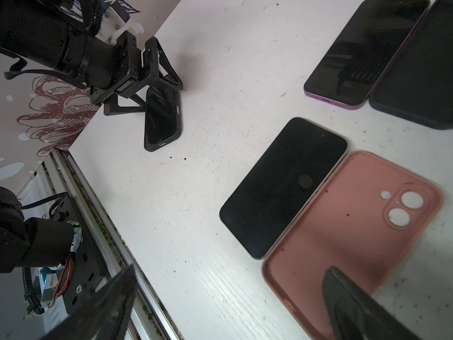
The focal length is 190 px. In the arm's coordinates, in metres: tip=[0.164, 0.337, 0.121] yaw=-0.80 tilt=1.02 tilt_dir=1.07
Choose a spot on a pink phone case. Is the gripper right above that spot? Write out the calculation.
Pink phone case: at (343, 233)
Going straight down, the gripper lands at: (278, 274)
Error right in the picture ~ 0.062 m
Error up in the picture ~ 0.031 m
Picture right, in the arm's axes = (cos(yaw), sin(yaw)) = (cos(-0.80), sin(-0.80)) = (0.697, -0.717)
Picture up, in the arm's axes = (-sin(yaw), cos(yaw)) = (0.717, 0.697)
Move = error right * picture right + error up * picture up = 0.062 * (0.697, -0.717) + 0.031 * (0.717, 0.697) = (0.065, -0.023) m
Target = tip + move = (0.164, 0.337) + (0.065, -0.023) = (0.229, 0.314) m
Distance to move = sqrt(0.065**2 + (-0.023)**2) = 0.069 m
Lined up (within 0.02 m)? 0.069 >= 0.02, so no
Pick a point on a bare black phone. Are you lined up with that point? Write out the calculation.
Bare black phone: at (164, 117)
Going straight down, the gripper lands at: (278, 274)
Error right in the picture ~ -0.168 m
Error up in the picture ~ 0.229 m
Picture right, in the arm's axes = (cos(yaw), sin(yaw)) = (cos(-0.80), sin(-0.80)) = (0.697, -0.717)
Picture up, in the arm's axes = (-sin(yaw), cos(yaw)) = (0.717, 0.697)
Move = error right * picture right + error up * picture up = -0.168 * (0.697, -0.717) + 0.229 * (0.717, 0.697) = (0.047, 0.280) m
Target = tip + move = (0.164, 0.337) + (0.047, 0.280) = (0.211, 0.617) m
Distance to move = sqrt(0.047**2 + 0.280**2) = 0.284 m
Lined up (within 0.02 m)? 0.284 >= 0.02, so no
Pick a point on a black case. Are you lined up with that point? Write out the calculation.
Black case: at (445, 70)
Going straight down, the gripper lands at: (278, 274)
Error right in the picture ~ 0.182 m
Error up in the picture ~ 0.161 m
Picture right, in the arm's axes = (cos(yaw), sin(yaw)) = (cos(-0.80), sin(-0.80)) = (0.697, -0.717)
Picture up, in the arm's axes = (-sin(yaw), cos(yaw)) = (0.717, 0.697)
Move = error right * picture right + error up * picture up = 0.182 * (0.697, -0.717) + 0.161 * (0.717, 0.697) = (0.242, -0.018) m
Target = tip + move = (0.164, 0.337) + (0.242, -0.018) = (0.406, 0.319) m
Distance to move = sqrt(0.242**2 + (-0.018)**2) = 0.243 m
Lined up (within 0.02 m)? 0.243 >= 0.02, so no
